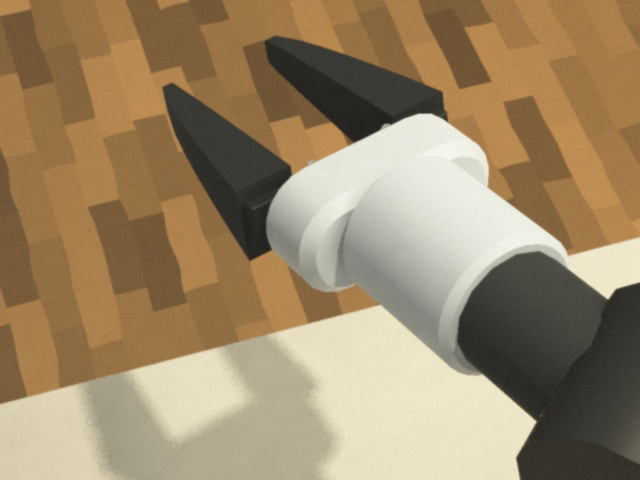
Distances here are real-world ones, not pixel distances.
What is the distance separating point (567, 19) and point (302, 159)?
0.36 meters

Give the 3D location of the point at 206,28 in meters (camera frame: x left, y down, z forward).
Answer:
(0.129, -0.240, 1.900)

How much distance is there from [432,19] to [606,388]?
1430 millimetres

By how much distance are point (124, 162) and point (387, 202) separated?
1214 mm

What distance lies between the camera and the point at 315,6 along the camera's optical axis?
191.9 cm

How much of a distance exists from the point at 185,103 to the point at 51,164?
44.04 inches

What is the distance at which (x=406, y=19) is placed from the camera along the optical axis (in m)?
1.91

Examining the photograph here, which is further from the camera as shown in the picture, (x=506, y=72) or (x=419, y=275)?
(x=506, y=72)

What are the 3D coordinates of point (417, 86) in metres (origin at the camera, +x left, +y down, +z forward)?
(-0.039, -0.061, 0.664)

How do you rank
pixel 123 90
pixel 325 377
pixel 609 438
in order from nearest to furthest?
1. pixel 609 438
2. pixel 325 377
3. pixel 123 90

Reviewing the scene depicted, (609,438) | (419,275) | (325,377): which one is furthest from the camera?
(325,377)

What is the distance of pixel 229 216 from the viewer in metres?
0.65

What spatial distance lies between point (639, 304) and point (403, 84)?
17.6 centimetres

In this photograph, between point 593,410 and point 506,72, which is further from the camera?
point 506,72

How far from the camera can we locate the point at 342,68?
68.8 centimetres

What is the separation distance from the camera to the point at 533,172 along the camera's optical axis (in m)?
1.77

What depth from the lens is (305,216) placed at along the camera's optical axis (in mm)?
607

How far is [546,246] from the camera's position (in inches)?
22.58

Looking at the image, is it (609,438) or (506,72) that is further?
(506,72)

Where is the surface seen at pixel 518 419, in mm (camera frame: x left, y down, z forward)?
(-96, 87, 810)

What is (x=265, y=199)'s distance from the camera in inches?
24.72

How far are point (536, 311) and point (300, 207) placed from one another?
0.11m

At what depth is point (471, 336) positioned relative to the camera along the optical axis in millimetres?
563
